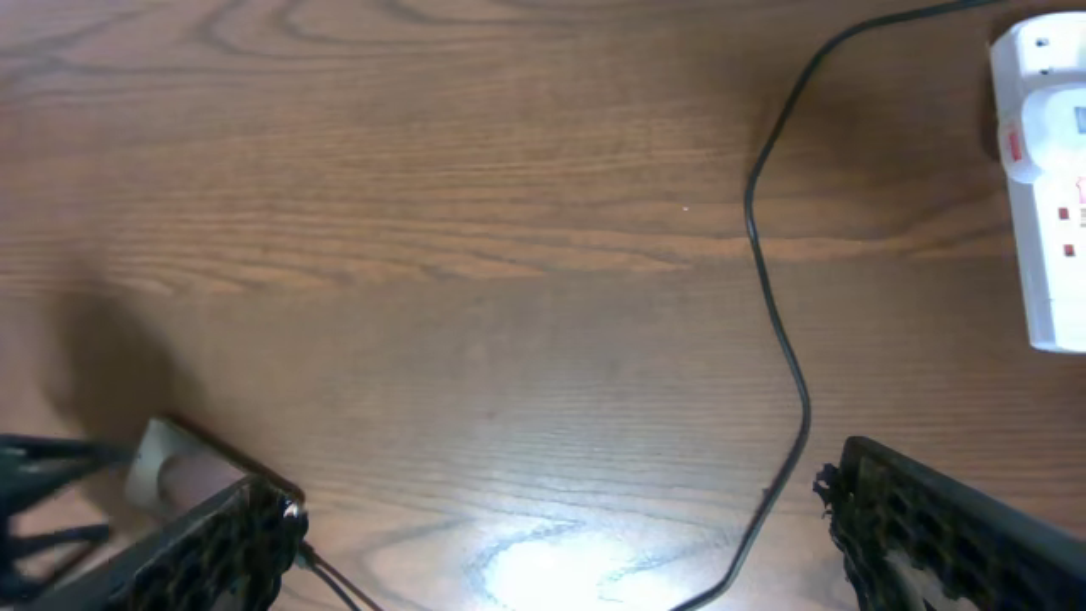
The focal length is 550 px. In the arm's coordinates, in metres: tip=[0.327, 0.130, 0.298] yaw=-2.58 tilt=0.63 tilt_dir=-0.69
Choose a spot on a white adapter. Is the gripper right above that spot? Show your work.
White adapter: at (1039, 53)
Going straight down, the gripper lands at: (637, 423)
Error right in the picture ≈ 0.249 m
Error up in the picture ≈ 0.225 m
Picture right, in the arm's axes = (cos(yaw), sin(yaw)) = (cos(-2.58), sin(-2.58)) = (-0.846, -0.533)
Picture up, in the arm's axes = (-sin(yaw), cos(yaw)) = (0.533, -0.846)
Move = error right · picture right + error up · picture up = 0.249 · (-0.846, -0.533) + 0.225 · (0.533, -0.846) = (-0.091, -0.323) m
New position = tip + move = (0.327, 0.130) + (-0.091, -0.323) = (0.236, -0.193) m
Distance to move = √((-0.091)² + (-0.323)²) = 0.336 m
Lined up (within 0.02 m)? 0.336 ≥ 0.02, so no
